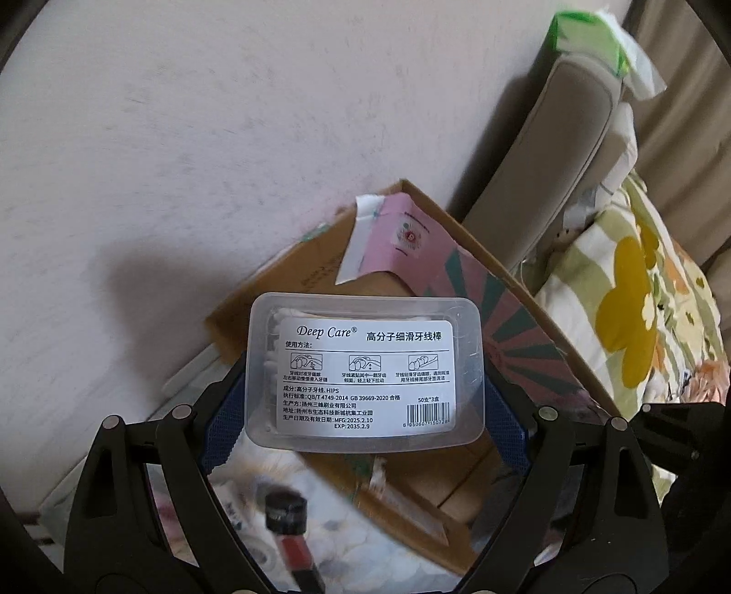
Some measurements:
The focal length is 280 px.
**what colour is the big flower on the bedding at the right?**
mustard yellow

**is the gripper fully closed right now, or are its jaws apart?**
jaws apart, around a plastic case

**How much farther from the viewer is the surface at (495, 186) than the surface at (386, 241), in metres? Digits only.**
0.094

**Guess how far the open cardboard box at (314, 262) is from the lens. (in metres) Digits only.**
0.186

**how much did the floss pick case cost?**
Can't tell, no price is visible on the case in the photo.

